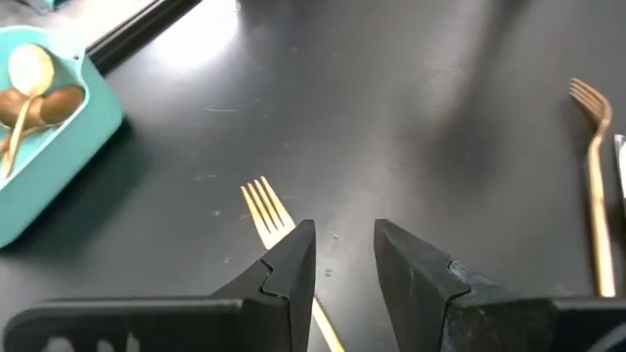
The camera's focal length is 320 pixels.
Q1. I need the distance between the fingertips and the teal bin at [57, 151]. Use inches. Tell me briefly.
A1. approx 11.8 inches

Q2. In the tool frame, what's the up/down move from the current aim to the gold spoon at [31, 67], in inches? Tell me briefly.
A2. 2.1 inches up in the tool frame.

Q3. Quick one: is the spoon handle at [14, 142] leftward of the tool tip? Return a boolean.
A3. True

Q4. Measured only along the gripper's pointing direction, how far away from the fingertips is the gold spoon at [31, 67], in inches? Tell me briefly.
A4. Looks like 9.9 inches.

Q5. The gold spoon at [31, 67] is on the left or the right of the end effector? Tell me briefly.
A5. Left.

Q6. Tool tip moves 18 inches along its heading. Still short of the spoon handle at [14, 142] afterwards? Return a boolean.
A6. False

